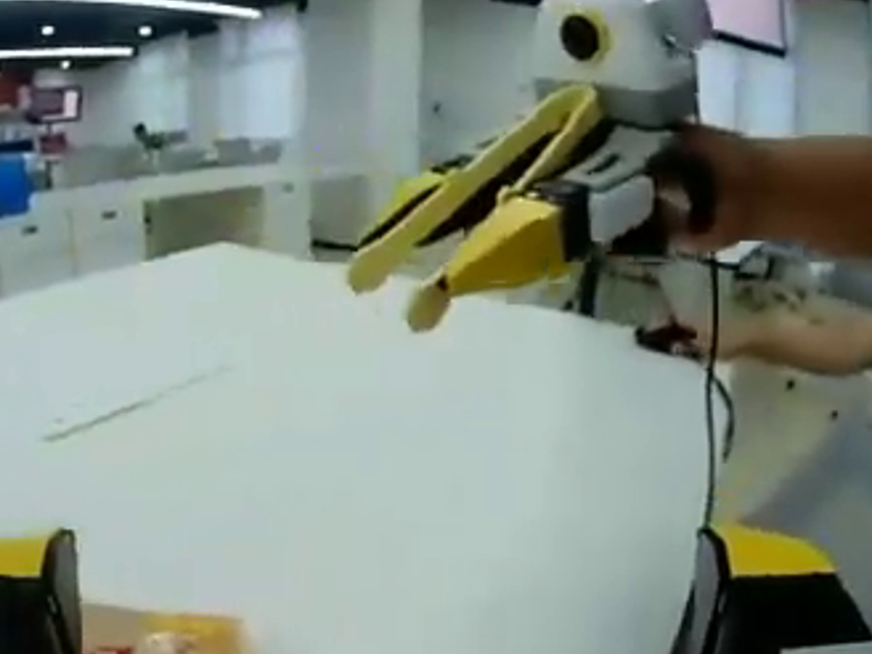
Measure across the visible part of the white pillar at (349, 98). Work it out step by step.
Physical size ≈ 101.0 cm
Edge pixels: (306, 97), (420, 100)
Apparent size = √((420 - 306)² + (100 - 97)²) = 114 px
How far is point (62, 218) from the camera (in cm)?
228.1
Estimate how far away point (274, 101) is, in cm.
553.7
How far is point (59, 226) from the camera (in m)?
2.271
